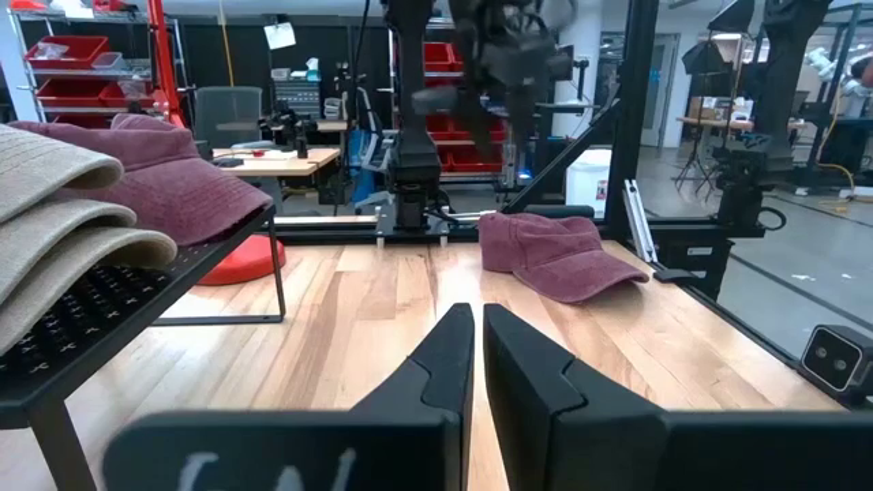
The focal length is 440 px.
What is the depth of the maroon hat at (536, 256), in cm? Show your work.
Physical size ≈ 19.4 cm
Opposite edges: (484, 253), (626, 263)
Size in pixels = sqrt((626 - 484)^2 + (263 - 253)^2) = 142 px
Distance from the camera = focal length * physical size / size in pixels = 440 * 19.4 / 142 = 60.1 cm
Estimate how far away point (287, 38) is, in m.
3.73
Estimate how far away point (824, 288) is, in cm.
243.0
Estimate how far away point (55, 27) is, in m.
3.60
